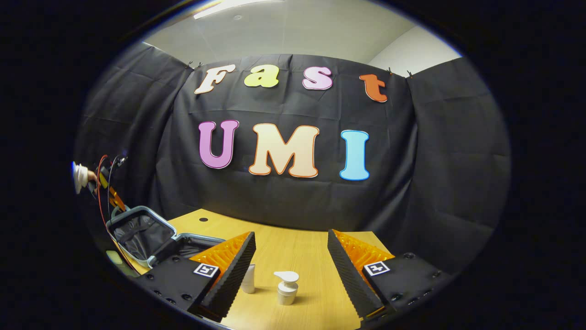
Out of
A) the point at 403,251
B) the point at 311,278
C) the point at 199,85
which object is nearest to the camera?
the point at 311,278

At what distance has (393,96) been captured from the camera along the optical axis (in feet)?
2.645

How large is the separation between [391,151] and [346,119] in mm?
370

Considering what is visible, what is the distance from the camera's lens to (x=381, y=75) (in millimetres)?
834

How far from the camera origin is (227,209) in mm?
831

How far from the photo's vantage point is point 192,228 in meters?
0.607

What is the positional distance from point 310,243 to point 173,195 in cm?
102.7

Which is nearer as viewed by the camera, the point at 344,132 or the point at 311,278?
the point at 311,278

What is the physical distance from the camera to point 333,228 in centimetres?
78.6

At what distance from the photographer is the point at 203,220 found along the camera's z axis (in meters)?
0.723

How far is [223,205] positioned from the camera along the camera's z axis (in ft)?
2.719

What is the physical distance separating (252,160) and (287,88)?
0.604 m

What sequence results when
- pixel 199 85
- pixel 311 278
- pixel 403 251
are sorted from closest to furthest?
pixel 311 278
pixel 403 251
pixel 199 85

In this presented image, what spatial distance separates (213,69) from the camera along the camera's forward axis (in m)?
0.909

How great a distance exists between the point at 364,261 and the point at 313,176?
712 millimetres

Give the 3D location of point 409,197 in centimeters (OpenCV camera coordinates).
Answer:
(79.9, 22.1, 76.0)

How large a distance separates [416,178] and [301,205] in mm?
809

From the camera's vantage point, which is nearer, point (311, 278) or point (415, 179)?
point (311, 278)

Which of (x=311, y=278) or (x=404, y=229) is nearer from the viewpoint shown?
(x=311, y=278)

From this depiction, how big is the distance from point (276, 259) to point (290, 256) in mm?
66

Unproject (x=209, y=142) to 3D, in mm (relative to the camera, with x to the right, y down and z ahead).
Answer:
(-524, -192, 801)

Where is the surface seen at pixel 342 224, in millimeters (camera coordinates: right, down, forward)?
(290, 368, 781)

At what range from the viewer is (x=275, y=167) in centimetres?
79.4
